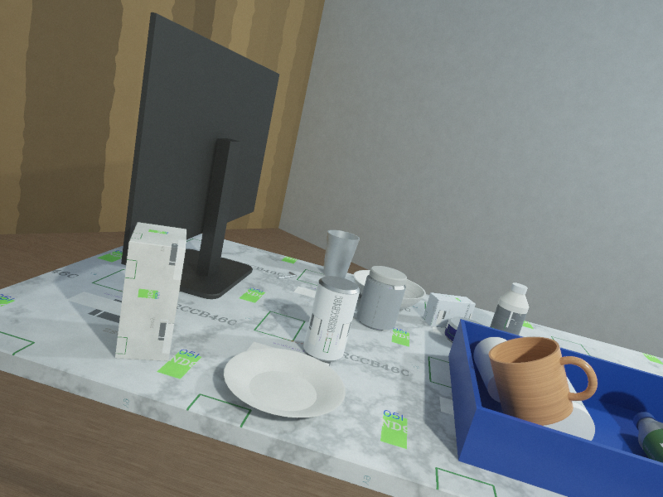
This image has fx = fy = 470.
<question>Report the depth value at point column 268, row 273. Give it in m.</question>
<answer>1.069 m.</answer>
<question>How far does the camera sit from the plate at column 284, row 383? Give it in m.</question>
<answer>Estimated at 0.647 m.</answer>
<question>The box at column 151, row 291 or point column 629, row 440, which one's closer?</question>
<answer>The box at column 151, row 291, it seems.</answer>
